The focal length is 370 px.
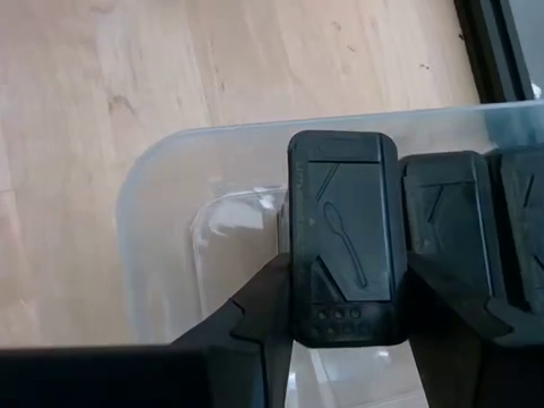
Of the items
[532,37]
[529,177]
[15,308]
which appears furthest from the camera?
[532,37]

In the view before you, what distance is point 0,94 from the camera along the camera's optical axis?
18.4cm

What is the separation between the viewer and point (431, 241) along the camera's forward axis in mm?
109

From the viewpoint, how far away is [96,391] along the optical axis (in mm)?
39

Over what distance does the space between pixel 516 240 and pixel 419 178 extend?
1.51 inches

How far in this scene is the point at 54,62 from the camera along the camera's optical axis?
0.19 meters

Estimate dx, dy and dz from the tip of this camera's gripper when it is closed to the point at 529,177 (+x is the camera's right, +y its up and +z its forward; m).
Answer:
(0.065, 0.027, 0.008)

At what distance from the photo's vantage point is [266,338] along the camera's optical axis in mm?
63

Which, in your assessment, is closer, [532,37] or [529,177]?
[529,177]

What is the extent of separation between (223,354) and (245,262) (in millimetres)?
144

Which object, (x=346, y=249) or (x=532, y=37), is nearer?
(x=346, y=249)

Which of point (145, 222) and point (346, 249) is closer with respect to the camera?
point (346, 249)

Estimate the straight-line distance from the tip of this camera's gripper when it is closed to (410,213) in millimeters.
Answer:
27

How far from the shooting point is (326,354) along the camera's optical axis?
0.19m

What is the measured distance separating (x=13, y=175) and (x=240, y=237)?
0.11 m

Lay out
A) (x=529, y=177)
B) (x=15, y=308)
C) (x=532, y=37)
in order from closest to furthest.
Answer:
(x=529, y=177)
(x=15, y=308)
(x=532, y=37)

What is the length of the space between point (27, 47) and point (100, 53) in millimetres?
32

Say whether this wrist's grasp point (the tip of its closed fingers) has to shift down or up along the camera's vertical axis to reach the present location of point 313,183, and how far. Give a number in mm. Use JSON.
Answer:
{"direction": "up", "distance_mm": 24}

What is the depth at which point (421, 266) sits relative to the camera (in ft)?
0.30

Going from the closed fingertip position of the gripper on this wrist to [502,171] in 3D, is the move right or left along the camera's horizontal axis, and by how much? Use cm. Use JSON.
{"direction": "right", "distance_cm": 5.5}

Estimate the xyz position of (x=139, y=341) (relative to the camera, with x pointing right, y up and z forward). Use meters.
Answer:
(-0.061, -0.064, 0.179)

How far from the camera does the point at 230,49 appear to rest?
0.648 feet

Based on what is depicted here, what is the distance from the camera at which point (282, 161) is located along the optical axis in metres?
0.19

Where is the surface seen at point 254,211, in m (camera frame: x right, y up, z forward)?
(-0.008, -0.004, 0.190)

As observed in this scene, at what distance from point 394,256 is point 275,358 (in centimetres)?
3.8

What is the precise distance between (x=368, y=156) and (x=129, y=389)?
0.08m

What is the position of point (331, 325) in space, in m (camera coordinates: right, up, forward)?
(0.014, -0.028, 0.085)
